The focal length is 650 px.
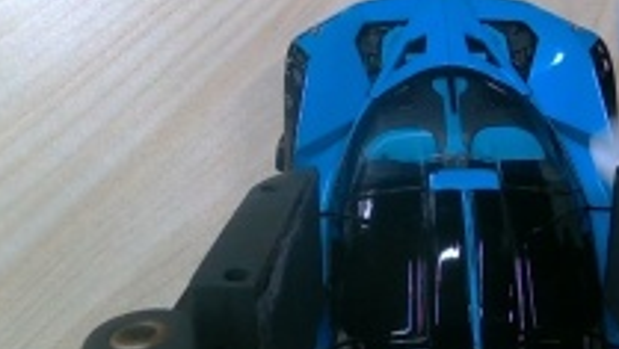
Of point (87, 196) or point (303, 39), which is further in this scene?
point (87, 196)

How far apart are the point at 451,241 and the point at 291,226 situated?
2.3cm

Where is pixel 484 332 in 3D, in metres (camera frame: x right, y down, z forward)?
(0.023, 0.021, 0.081)

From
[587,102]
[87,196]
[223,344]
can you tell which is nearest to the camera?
[223,344]

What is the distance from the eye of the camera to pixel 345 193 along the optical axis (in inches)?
3.97

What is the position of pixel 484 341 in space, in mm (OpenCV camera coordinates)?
(23, 22, 81)

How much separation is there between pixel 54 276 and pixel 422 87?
0.284ft

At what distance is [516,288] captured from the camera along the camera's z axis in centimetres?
8.4

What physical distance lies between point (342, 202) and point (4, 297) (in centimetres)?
8.2

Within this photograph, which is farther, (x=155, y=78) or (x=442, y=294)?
(x=155, y=78)

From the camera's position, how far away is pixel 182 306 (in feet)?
0.239

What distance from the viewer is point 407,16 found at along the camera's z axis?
133 millimetres

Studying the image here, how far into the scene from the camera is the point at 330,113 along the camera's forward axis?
0.370 ft

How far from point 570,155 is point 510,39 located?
0.104 ft

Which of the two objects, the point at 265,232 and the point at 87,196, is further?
the point at 87,196

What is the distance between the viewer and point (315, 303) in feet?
0.292

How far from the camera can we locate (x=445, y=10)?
0.132 meters

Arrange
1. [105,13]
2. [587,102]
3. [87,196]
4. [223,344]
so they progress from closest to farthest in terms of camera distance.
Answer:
[223,344], [587,102], [87,196], [105,13]

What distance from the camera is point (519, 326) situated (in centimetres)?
8.2

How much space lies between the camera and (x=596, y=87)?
0.112 meters

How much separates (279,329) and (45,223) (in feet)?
0.308

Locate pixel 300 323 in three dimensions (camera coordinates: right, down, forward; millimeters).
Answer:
(-1, 19, 82)

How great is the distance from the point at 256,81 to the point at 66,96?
45 millimetres
